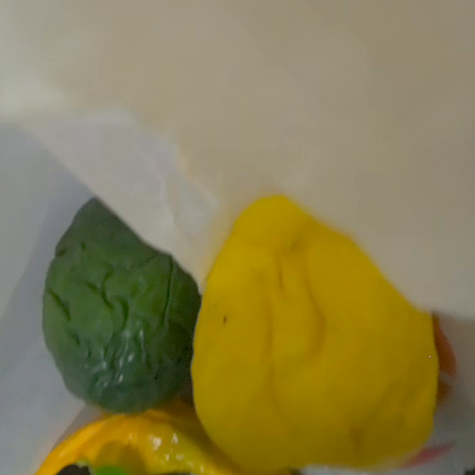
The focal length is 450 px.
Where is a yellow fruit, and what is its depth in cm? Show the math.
Position in the image: (315, 356)
Opposite edges: (195, 335), (433, 329)
Span in the image = √((433 − 195)² + (335 − 329)²) = 238 px
True span ≈ 6.1 cm
Distance from the camera = focal length × true span / span in the image = 450 × 6.1 / 238 = 11.5 cm
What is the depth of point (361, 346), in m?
0.106
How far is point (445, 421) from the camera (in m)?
0.133
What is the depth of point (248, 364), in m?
0.110
